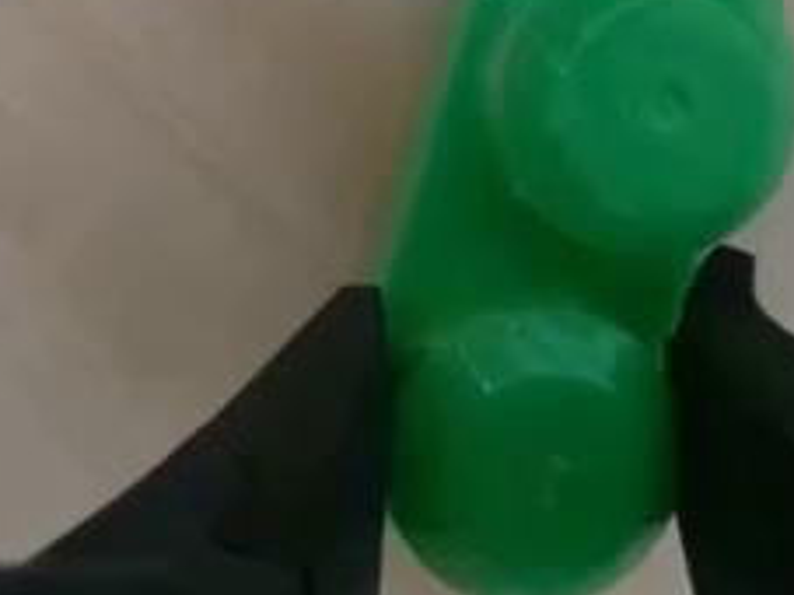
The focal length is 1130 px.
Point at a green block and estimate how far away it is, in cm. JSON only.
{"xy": [575, 253], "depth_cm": 10.1}
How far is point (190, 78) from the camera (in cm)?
12.5
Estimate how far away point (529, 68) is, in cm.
9.7
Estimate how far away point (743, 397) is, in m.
0.081
